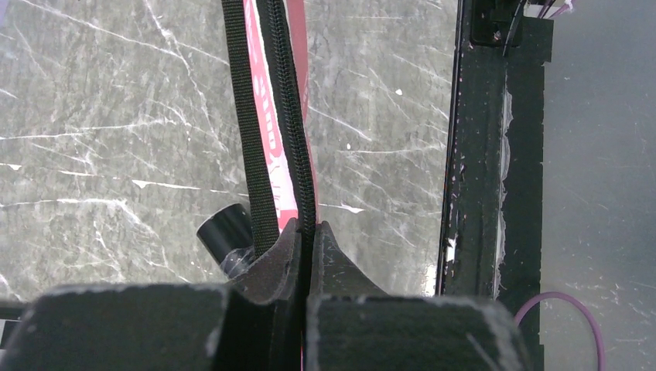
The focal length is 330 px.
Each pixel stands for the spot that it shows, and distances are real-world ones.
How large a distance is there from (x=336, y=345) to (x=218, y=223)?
1.263 ft

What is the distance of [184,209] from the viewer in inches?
18.11

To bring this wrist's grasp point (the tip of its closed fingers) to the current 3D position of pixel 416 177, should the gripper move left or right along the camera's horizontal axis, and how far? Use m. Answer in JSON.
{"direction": "right", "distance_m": 0.127}

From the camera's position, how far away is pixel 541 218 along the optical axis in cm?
42.9

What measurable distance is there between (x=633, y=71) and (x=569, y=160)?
6.23 inches

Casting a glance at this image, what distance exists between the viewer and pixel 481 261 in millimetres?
426

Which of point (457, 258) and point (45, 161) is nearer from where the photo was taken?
point (457, 258)

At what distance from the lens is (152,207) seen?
463 mm

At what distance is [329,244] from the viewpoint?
0.112m

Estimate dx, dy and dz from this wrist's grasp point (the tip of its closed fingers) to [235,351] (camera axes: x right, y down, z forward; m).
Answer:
(-0.005, 0.002, -0.110)

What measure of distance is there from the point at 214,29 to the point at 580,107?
0.535 meters

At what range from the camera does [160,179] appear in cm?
46.9

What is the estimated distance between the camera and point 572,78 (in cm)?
45.8

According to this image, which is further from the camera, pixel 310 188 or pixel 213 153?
pixel 213 153

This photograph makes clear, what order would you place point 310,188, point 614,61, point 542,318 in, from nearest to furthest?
point 310,188 → point 542,318 → point 614,61

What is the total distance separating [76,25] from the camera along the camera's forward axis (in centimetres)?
51.7

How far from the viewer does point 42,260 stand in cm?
45.8

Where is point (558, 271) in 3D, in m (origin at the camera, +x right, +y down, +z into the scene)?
(0.292, 0.106, 0.418)

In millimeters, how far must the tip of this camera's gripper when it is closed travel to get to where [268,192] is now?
33

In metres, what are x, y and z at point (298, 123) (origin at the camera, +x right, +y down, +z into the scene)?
(-0.012, -0.026, 0.136)

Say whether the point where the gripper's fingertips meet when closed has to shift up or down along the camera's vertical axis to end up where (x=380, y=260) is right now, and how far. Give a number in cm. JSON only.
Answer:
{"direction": "down", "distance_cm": 7.7}

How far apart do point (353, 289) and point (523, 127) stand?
0.466 meters

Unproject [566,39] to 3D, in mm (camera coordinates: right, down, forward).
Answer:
(339, -209, 467)

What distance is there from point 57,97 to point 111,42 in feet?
0.380

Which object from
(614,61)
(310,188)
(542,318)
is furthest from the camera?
(614,61)

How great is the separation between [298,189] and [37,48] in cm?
62.0
